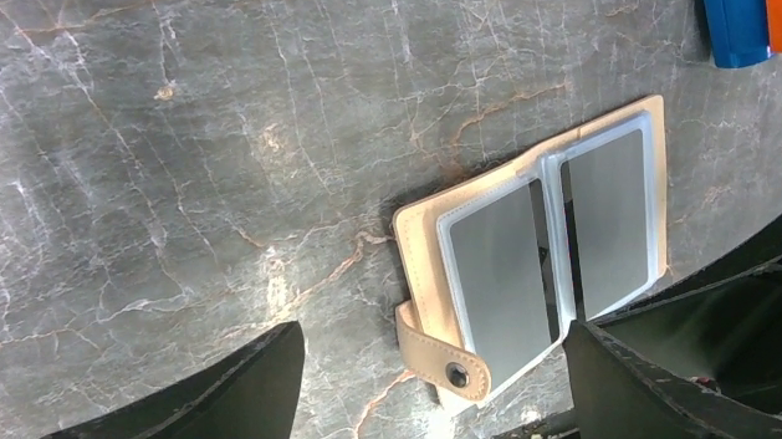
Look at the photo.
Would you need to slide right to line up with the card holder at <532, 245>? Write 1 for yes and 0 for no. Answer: 1
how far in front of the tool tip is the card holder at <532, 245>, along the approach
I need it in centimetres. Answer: The card holder at <532, 245> is 7.8 centimetres ahead.
